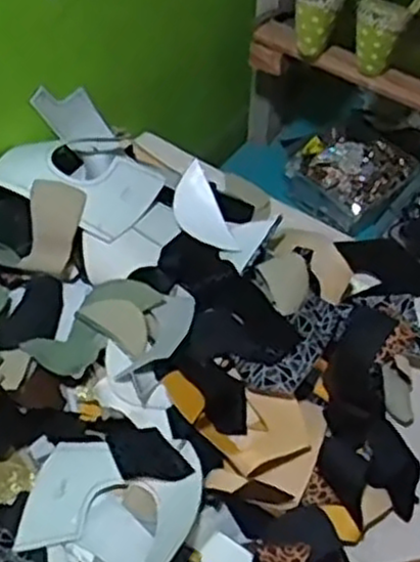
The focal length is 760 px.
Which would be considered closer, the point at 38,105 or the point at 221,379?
the point at 221,379

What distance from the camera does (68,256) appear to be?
0.80 meters

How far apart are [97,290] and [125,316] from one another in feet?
0.14

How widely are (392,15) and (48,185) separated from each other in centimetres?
43.2

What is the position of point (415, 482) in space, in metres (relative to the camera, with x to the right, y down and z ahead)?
(0.193, 0.189, 0.703)

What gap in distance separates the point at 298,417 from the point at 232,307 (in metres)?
0.12

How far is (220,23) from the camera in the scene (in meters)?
1.06

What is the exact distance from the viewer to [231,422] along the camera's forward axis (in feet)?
2.43

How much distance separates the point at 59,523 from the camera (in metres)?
0.69

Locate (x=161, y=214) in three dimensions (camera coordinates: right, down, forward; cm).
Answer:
(-5.1, -7.1, 81.7)

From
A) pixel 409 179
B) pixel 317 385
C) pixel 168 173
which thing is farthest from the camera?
pixel 409 179

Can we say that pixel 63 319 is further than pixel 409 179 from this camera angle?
No

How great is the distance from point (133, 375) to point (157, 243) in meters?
0.15

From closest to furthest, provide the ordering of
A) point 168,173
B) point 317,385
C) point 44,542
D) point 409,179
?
point 44,542, point 317,385, point 168,173, point 409,179

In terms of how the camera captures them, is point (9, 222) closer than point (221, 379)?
No

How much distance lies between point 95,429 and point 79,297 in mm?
147

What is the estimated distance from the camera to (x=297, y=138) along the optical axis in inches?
49.66

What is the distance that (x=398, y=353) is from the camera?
2.573 ft

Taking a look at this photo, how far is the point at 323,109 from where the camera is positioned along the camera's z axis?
132.8cm

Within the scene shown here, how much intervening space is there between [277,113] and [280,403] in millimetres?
637

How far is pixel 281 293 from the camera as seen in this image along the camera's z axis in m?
0.78

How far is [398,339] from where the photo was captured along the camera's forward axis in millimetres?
789

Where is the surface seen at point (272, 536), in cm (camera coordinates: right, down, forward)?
(5.5, 22.3, 65.6)
